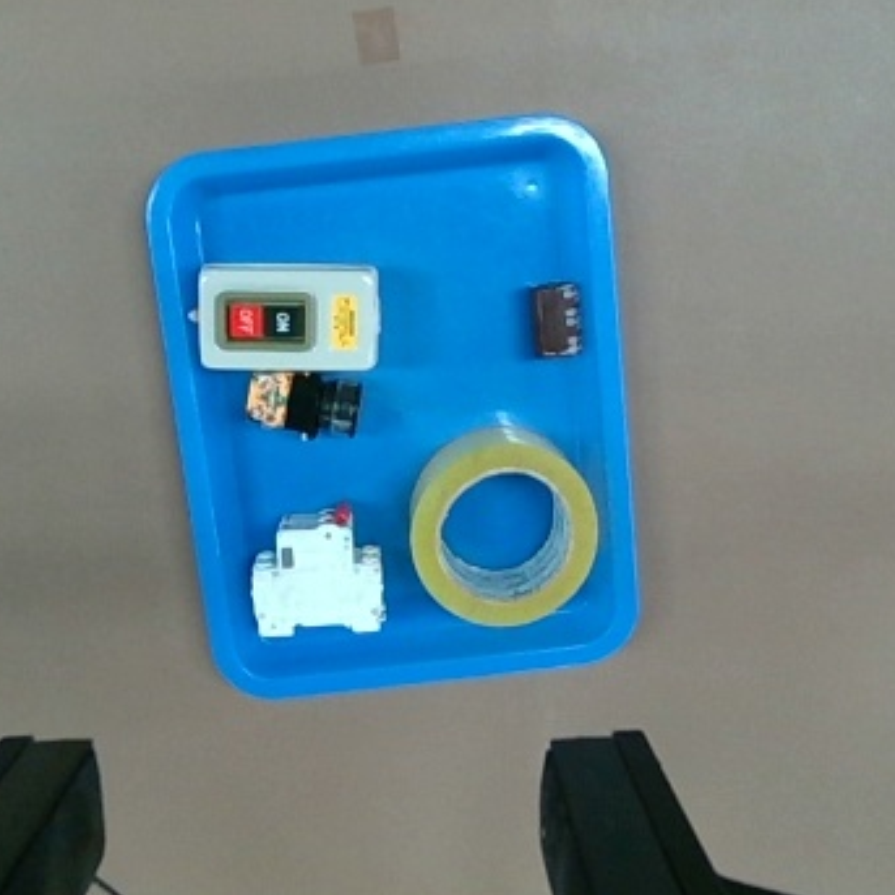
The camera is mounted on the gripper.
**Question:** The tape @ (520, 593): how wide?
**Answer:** 11.0 cm

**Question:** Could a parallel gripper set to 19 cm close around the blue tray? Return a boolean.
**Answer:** false

